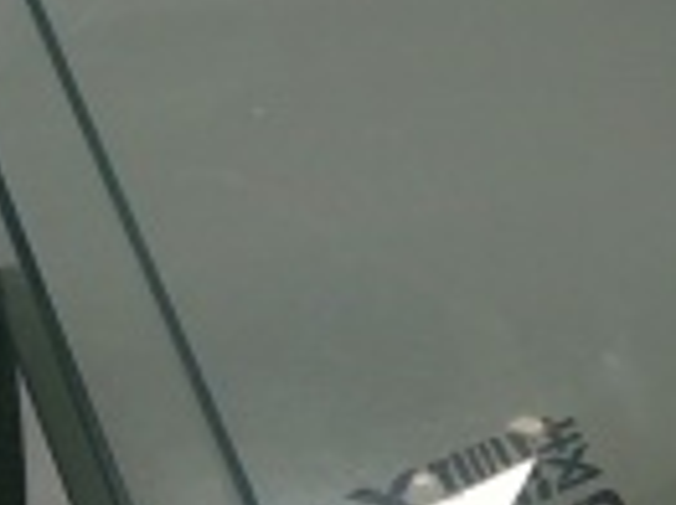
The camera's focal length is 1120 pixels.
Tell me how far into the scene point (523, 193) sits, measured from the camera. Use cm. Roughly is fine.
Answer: Somewhere near 14 cm.
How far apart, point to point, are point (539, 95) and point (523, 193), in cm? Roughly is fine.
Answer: Roughly 2 cm in a straight line.
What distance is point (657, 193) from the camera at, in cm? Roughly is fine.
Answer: It's about 15 cm away.
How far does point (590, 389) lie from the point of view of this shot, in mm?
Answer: Approximately 129 mm.
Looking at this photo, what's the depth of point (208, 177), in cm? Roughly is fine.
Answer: The camera is 12 cm from point (208, 177).
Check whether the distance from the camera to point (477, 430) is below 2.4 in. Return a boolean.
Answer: False
